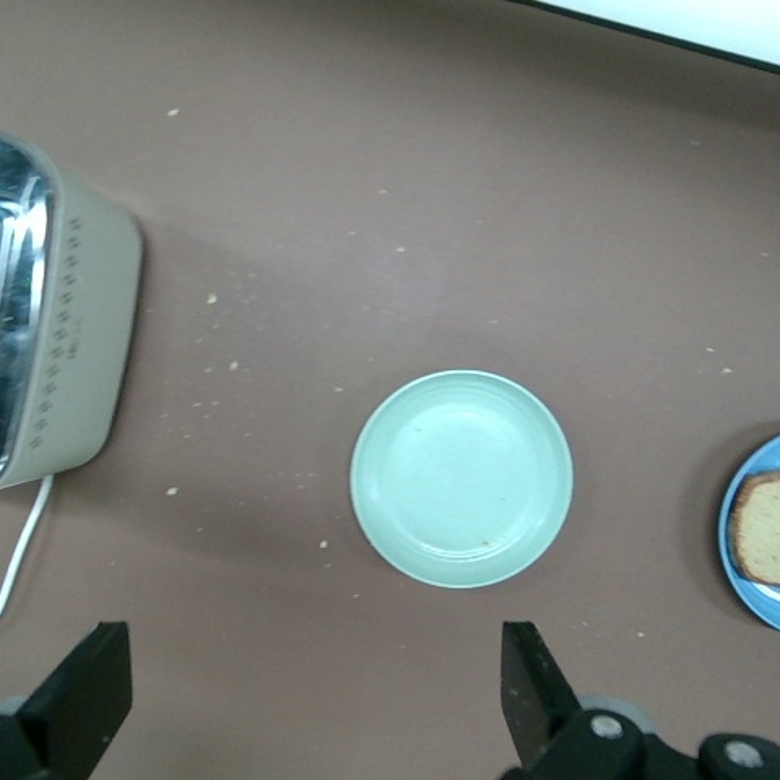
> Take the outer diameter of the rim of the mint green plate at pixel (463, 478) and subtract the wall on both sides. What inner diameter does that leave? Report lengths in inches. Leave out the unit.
7.3
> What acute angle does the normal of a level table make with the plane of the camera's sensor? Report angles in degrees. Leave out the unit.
88
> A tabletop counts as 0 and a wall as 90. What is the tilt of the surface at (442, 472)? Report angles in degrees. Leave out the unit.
1
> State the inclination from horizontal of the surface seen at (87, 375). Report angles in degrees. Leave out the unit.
90
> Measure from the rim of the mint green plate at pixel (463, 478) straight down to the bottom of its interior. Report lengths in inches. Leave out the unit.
0.5
